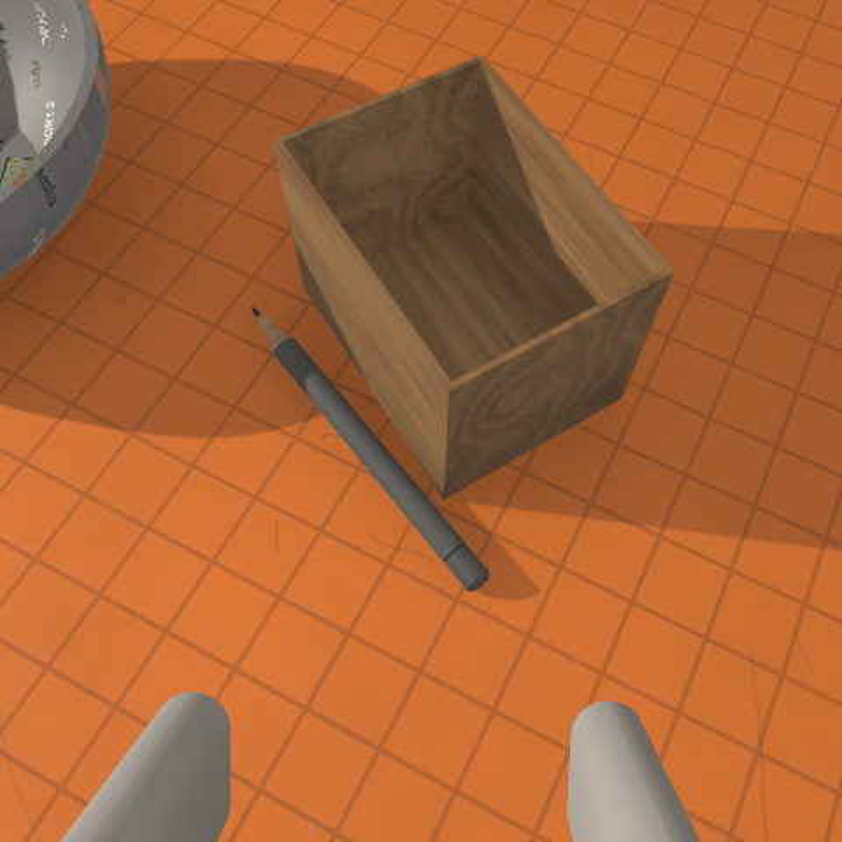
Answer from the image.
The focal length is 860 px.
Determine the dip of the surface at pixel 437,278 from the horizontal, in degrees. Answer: 0 degrees.
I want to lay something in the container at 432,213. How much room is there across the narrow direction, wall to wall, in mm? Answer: 58 mm.
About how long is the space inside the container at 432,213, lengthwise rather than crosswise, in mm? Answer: 79 mm.
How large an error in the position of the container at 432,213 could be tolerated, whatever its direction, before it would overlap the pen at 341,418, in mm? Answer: 4 mm.
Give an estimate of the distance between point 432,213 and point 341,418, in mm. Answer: 75 mm.
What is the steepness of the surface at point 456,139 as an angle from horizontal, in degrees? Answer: 90 degrees.
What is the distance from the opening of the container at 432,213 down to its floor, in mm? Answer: 59 mm.
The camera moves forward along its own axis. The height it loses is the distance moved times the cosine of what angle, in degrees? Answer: 27 degrees.
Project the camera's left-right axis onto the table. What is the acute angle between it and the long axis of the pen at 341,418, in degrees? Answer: 52 degrees.
